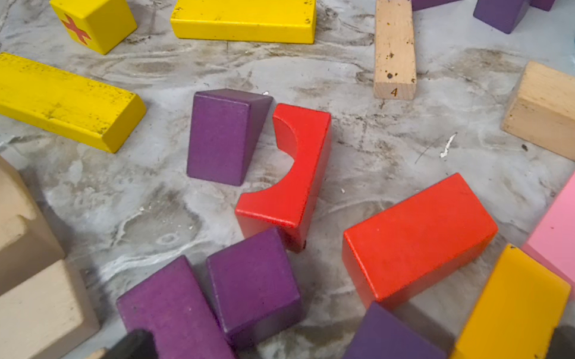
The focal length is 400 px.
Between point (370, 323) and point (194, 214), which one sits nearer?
point (370, 323)

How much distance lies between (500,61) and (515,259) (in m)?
0.14

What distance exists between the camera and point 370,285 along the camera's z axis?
0.501ft

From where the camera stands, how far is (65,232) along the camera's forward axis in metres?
0.21

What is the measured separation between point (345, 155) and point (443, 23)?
0.13m

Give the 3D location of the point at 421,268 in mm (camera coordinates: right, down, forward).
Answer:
(52, 31, 153)

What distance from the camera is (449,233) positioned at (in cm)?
15.7

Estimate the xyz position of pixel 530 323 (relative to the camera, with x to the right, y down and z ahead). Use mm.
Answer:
(95, 52, 151)

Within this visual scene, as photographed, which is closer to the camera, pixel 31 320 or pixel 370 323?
pixel 370 323

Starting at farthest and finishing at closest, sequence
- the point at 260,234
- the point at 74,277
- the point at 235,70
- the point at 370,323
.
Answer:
the point at 235,70, the point at 74,277, the point at 260,234, the point at 370,323

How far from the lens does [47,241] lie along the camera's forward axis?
0.19 meters

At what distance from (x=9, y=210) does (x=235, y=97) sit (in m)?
0.11

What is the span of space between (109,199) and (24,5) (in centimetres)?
16.9

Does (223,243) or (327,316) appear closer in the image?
(327,316)

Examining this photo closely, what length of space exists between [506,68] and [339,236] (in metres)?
0.15

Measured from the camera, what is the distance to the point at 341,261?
18.7 centimetres

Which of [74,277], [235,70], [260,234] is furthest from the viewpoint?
[235,70]

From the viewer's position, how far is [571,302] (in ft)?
0.55

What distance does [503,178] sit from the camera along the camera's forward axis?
199 mm

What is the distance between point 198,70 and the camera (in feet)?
0.83

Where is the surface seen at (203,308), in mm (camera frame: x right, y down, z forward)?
(-30, 45, 170)

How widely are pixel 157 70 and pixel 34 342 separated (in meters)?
0.14

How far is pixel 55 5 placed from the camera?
249mm
